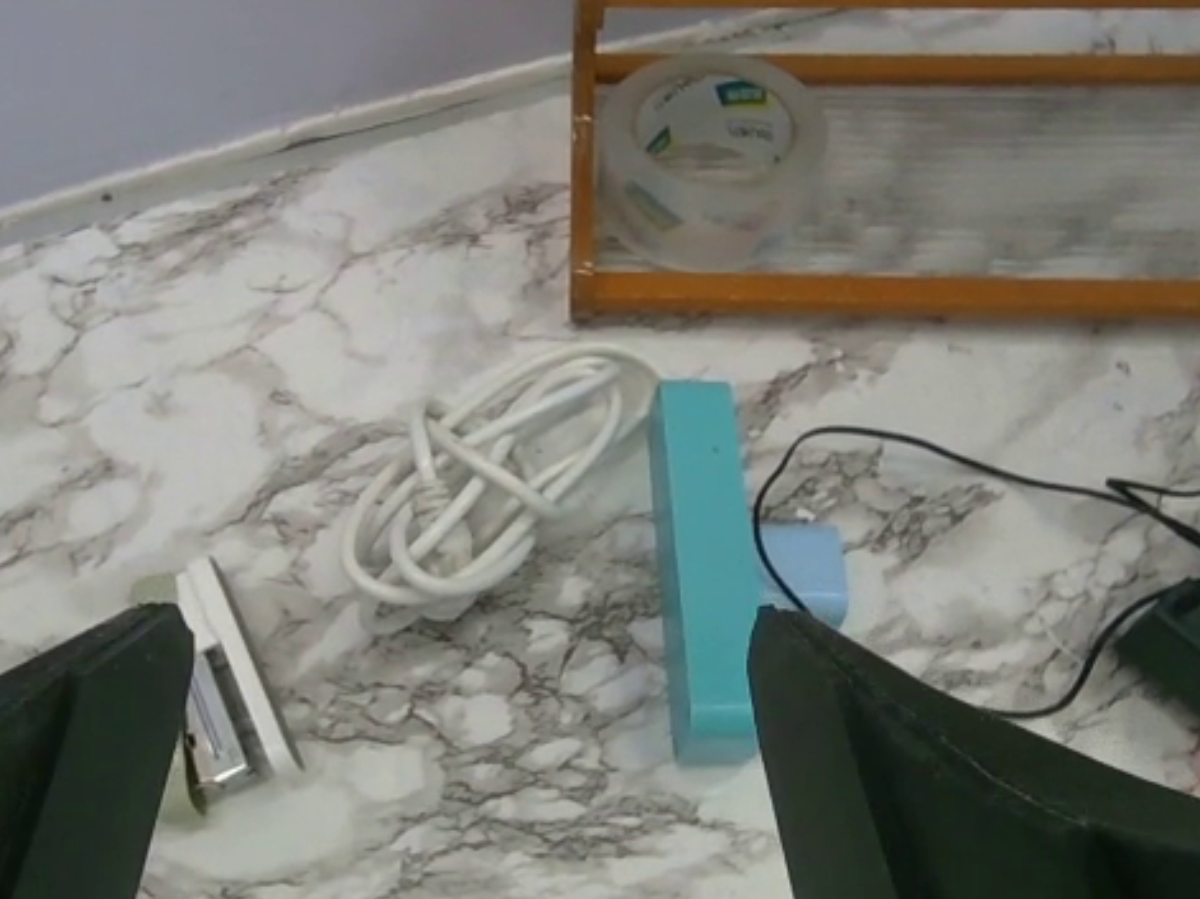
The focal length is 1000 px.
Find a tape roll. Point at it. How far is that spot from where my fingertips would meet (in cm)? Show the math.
Where the fingertips would meet: at (465, 635), depth ≈ 14.9 cm
Tape roll: at (709, 138), depth ≈ 53.4 cm
Ahead = object depth - fingertip depth = 53.4 - 14.9 = 38.5 cm
Right of the fingertips ≈ 11.4 cm
Down from the fingertips ≈ -21.8 cm
Total distance = sqrt(ahead^2 + right^2 + down^2) = sqrt(38.5^2 + 11.4^2 + (-21.8)^2) = 45.7 cm
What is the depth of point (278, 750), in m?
0.382
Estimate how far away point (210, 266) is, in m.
0.538
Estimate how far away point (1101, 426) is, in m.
0.472
